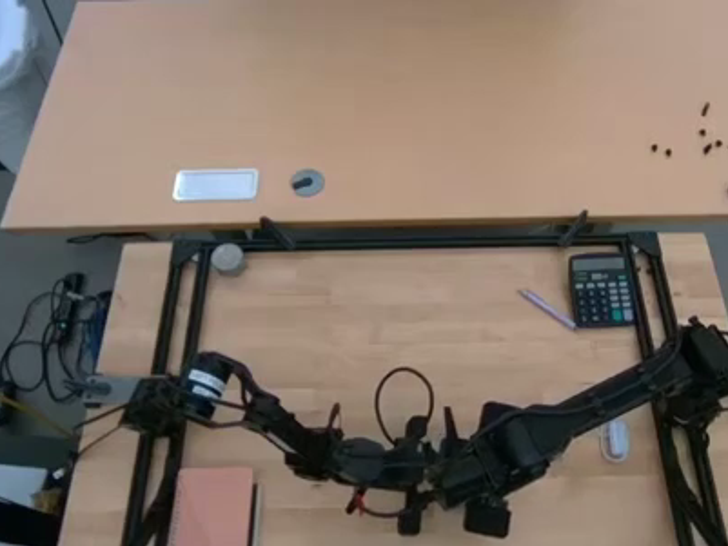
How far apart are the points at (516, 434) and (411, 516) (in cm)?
30.9
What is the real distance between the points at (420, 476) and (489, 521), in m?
0.13
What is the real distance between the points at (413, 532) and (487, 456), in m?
0.26
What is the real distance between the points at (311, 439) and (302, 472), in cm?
5.9
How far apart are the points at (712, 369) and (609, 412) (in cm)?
14.2
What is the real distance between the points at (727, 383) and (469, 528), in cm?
37.3
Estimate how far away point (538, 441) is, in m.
0.65
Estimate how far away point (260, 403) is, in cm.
74.6
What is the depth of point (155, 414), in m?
0.88
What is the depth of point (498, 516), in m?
0.79
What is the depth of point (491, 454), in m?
0.69
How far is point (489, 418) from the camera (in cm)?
83.9
